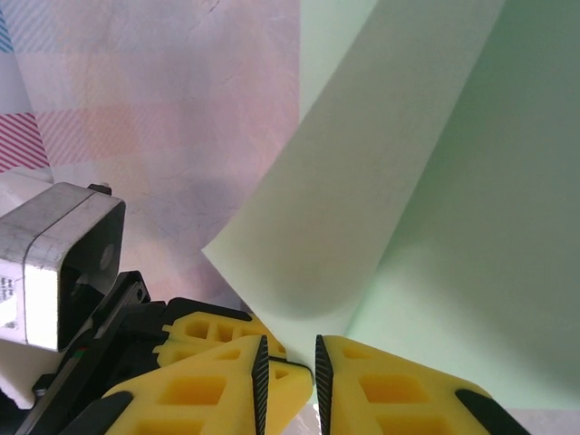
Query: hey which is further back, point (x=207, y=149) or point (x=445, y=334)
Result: Point (x=207, y=149)
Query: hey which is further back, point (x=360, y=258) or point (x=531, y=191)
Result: Point (x=360, y=258)
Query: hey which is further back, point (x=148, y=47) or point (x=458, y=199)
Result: Point (x=148, y=47)
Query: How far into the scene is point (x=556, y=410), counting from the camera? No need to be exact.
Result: 3 in
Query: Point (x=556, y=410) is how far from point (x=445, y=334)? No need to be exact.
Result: 1 in
